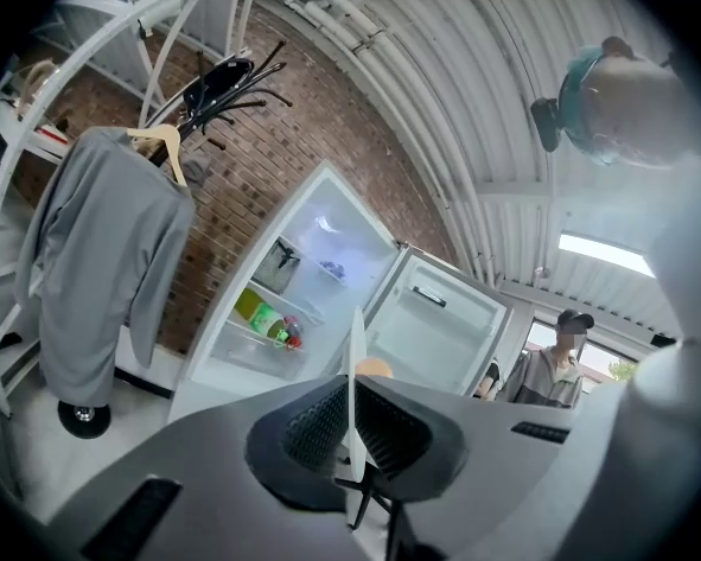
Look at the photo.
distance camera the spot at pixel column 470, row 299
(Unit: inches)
22.9 in
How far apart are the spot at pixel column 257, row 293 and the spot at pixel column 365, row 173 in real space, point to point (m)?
1.106 m
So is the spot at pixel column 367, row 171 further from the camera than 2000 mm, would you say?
No
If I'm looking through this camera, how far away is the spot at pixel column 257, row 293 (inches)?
28.8 in
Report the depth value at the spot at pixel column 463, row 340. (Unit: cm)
54.7 cm
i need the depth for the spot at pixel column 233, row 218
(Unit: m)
0.848 m
